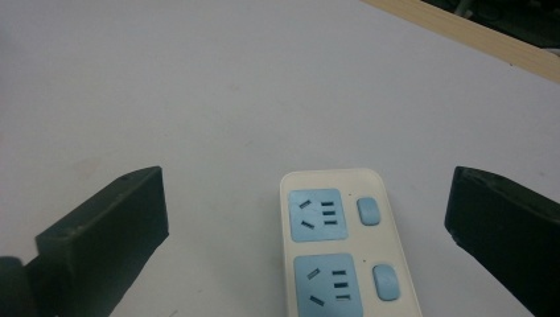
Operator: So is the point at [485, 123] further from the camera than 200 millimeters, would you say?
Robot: Yes
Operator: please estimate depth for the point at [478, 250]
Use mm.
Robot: 81 millimeters
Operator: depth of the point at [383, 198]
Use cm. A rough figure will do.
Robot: 19 centimeters
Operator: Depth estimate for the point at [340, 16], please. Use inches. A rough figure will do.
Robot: 14 inches
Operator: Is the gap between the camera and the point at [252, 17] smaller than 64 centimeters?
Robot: Yes
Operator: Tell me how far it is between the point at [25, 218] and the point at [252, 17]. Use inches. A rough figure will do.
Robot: 12 inches
